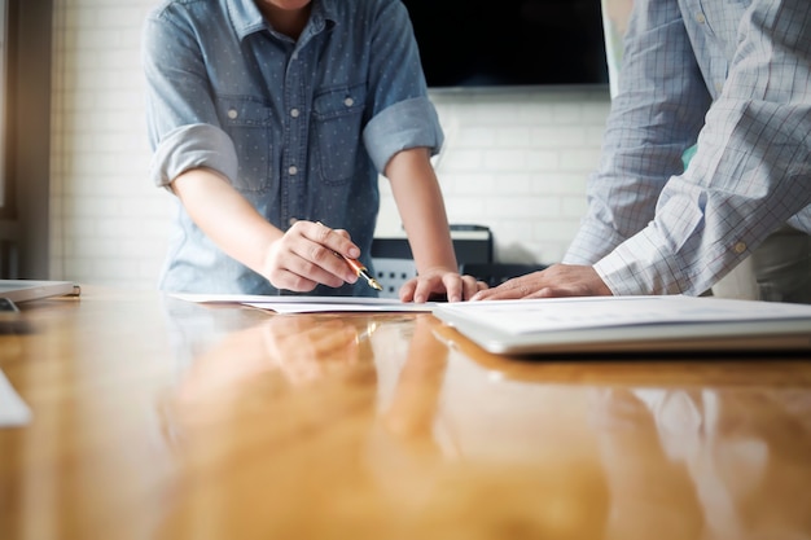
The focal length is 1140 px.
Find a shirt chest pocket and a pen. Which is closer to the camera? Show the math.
Shirt chest pocket: at (338, 131), depth ≈ 188.9 cm
Pen: at (358, 268), depth ≈ 141.5 cm
Comparison: 141.5 < 188.9
Answer: pen
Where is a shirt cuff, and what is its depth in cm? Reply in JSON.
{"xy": [193, 153], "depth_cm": 167.2}
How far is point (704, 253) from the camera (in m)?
1.397
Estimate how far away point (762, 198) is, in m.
1.381
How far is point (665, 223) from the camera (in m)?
1.411
